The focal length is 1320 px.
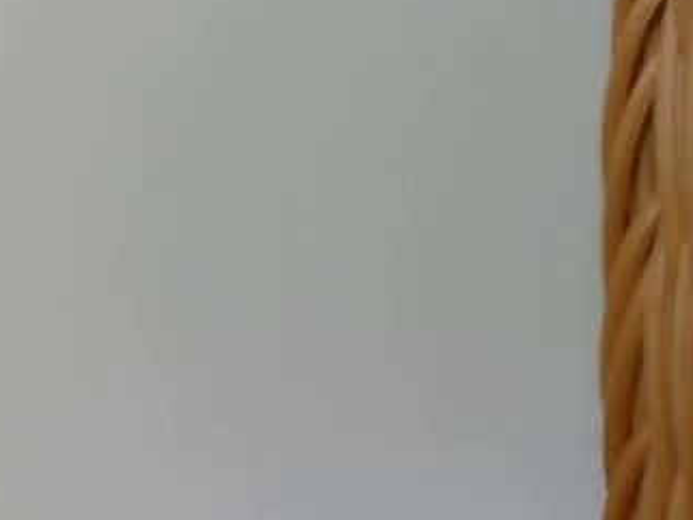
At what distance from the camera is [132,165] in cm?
28.3

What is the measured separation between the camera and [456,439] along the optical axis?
311 millimetres

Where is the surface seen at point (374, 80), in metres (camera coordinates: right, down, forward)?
(0.006, -0.041, 0.303)

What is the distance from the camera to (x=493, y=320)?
0.315 m

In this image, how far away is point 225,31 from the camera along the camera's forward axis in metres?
0.290

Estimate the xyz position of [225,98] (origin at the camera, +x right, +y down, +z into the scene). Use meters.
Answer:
(-0.027, -0.036, 0.290)

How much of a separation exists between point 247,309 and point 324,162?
0.038 meters

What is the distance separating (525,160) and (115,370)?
11.0 centimetres

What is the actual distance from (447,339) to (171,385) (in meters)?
0.067

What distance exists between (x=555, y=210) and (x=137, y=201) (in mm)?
103

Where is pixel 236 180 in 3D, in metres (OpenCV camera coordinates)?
(-0.024, -0.018, 0.291)

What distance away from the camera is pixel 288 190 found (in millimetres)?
296

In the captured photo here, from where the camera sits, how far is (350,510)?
30.2cm

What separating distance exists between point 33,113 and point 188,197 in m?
0.037

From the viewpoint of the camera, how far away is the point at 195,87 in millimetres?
288

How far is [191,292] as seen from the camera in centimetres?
28.8

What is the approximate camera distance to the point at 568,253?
32.2 cm

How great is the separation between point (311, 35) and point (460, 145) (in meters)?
0.044
